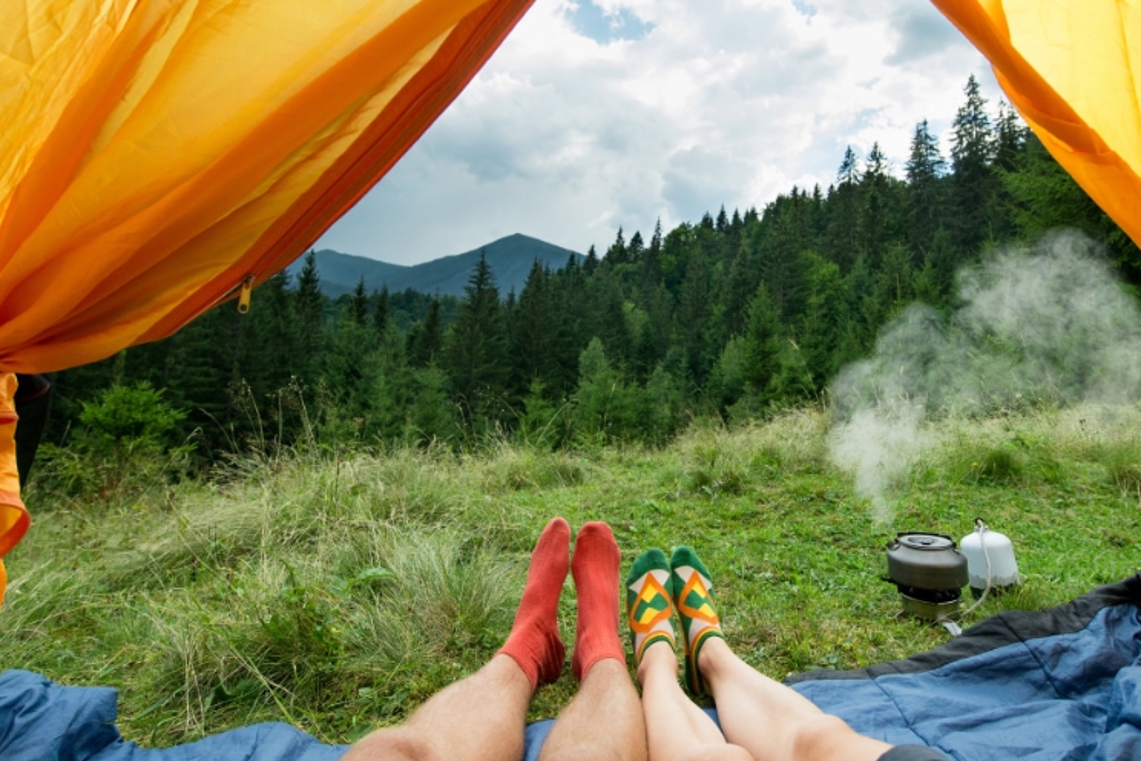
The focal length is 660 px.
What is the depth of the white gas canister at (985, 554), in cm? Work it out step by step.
Edge pixels: (978, 517), (996, 588)
Real size ≈ 24.8 cm
Size in pixels = √((996 − 978)² + (588 − 517)²) = 73 px
Distance from the camera = focal length × real size ÷ size in pixels = 660 × 24.8 ÷ 73 = 224.2 cm
